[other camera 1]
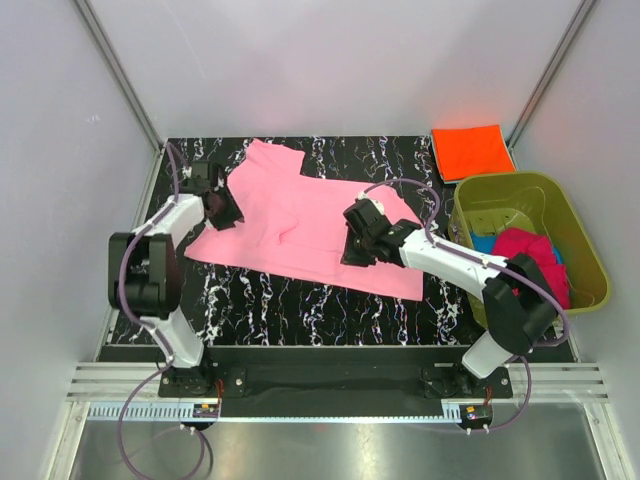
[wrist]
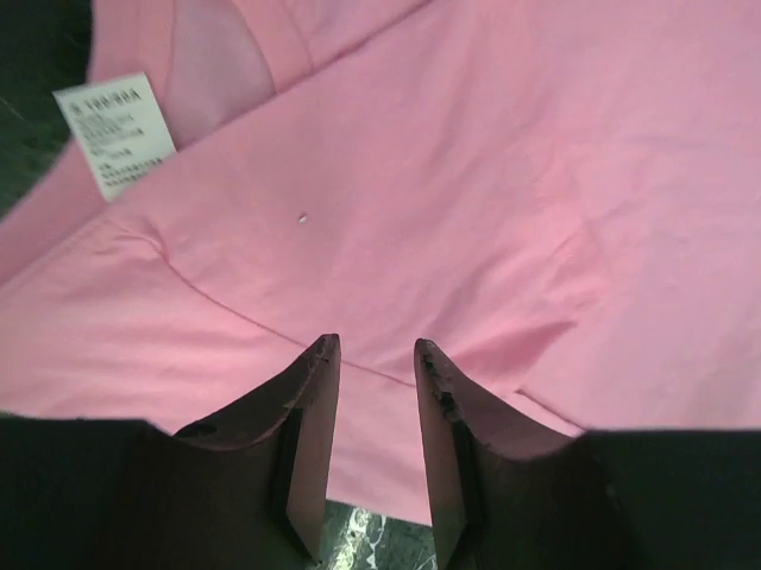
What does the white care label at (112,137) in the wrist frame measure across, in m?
0.031
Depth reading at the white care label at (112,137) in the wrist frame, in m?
0.166
